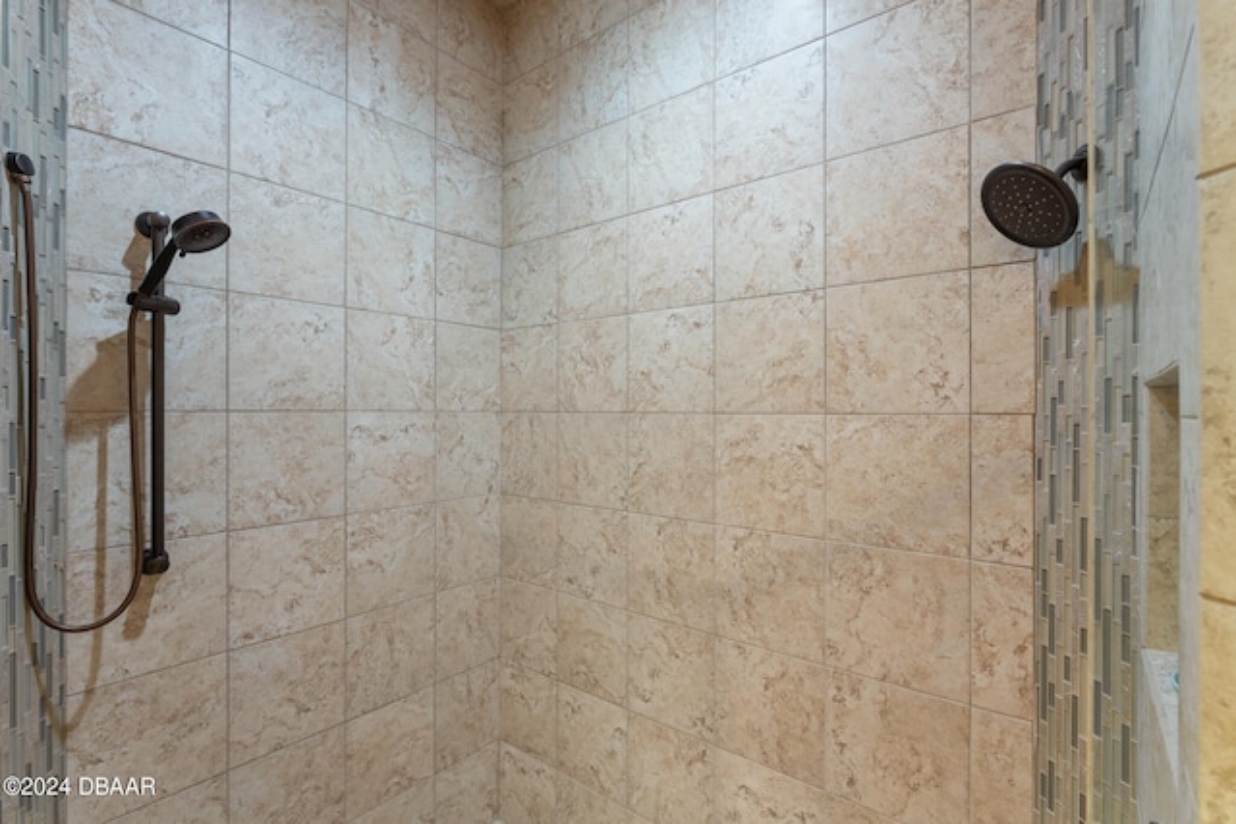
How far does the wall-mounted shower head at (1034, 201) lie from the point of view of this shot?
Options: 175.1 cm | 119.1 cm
119.1 cm
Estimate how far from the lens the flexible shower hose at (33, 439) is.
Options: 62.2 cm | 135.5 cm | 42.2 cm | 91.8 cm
135.5 cm
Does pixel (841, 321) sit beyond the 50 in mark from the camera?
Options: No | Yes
Yes
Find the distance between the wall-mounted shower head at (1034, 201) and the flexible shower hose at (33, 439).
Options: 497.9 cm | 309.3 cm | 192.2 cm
192.2 cm
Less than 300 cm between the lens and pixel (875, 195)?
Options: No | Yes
Yes
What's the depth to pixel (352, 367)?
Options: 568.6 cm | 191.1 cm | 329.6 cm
191.1 cm
